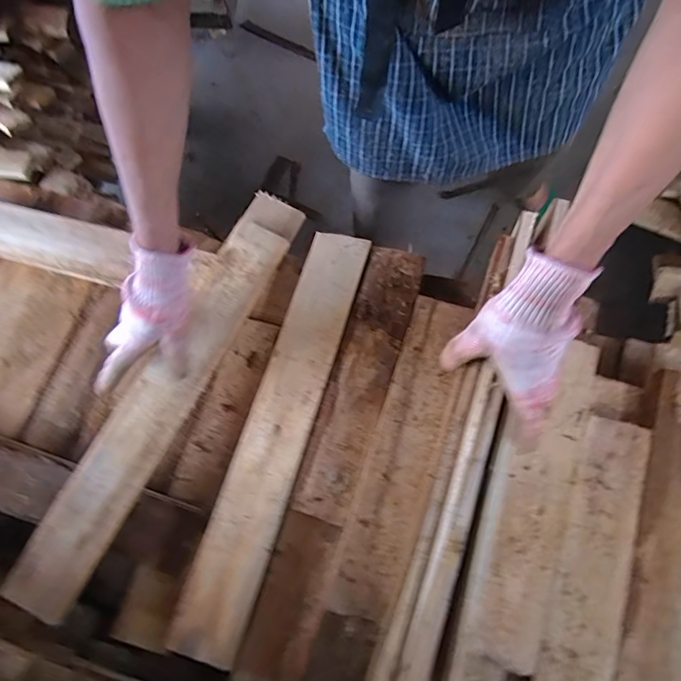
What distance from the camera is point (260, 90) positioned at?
1.292 m

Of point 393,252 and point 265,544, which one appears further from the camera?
point 393,252

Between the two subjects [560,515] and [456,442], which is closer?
[456,442]

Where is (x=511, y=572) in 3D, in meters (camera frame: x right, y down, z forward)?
(0.178, 0.241, 0.465)

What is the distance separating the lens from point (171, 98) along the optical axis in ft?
1.253

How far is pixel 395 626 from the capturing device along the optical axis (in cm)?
39.3

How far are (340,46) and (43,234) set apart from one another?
46.7 cm

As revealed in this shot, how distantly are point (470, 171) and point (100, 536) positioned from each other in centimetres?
69.9

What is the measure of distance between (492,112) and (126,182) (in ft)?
1.717

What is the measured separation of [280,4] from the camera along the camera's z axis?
1.459m

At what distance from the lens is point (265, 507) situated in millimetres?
490

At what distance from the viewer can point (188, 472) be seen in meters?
0.562

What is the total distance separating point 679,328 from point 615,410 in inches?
19.46

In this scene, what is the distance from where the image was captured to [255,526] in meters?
0.485

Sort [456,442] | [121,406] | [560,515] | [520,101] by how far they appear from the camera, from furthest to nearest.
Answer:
[520,101] → [121,406] → [560,515] → [456,442]

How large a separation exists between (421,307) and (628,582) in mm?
357

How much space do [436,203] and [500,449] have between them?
928 millimetres

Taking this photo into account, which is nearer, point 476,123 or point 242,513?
point 242,513

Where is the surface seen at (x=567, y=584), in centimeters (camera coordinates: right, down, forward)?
(23.2, 25.0, 45.6)

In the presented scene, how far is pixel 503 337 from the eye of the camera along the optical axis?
0.398 m

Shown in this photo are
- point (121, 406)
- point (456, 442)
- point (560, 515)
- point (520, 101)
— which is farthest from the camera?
point (520, 101)

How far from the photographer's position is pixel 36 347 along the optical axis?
1.975ft

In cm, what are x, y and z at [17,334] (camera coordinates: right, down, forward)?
(-44.3, -0.9, 60.7)
